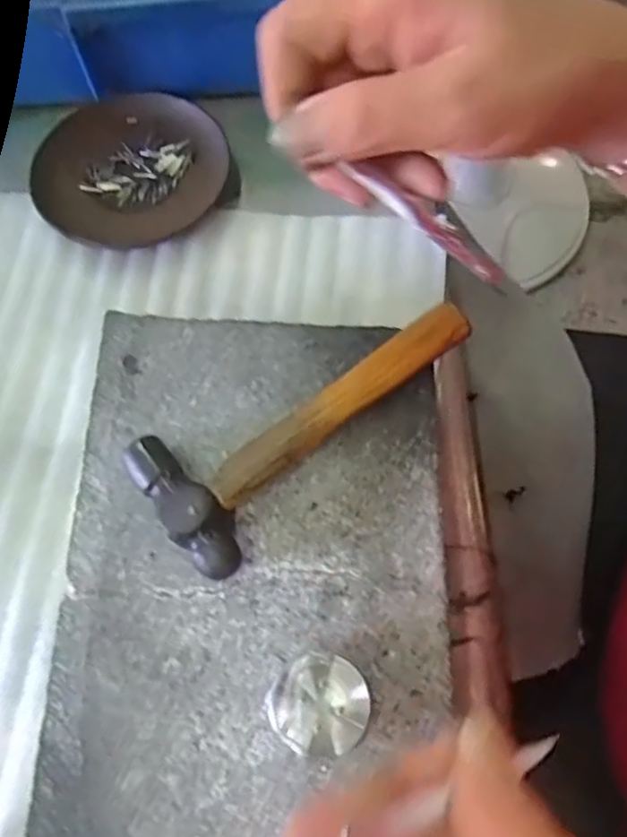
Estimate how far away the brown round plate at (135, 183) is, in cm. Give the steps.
Edges: (30, 171), (229, 171)
Actual span parallel to the image plane ≈ 12.0 cm
Apparent span = 229 - 30 = 199 px
Focal length ≈ 650 px
Distance = focal length × actual span / apparent span = 650 × 12.0 / 199 = 39.2 cm
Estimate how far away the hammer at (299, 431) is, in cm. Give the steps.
Edges: (451, 303), (192, 564)
Actual span parallel to the image plane ≈ 15.3 cm
Apparent span = √((451 - 192)² + (564 - 303)²) = 368 px
Distance = focal length × actual span / apparent span = 650 × 15.3 / 368 = 27.0 cm
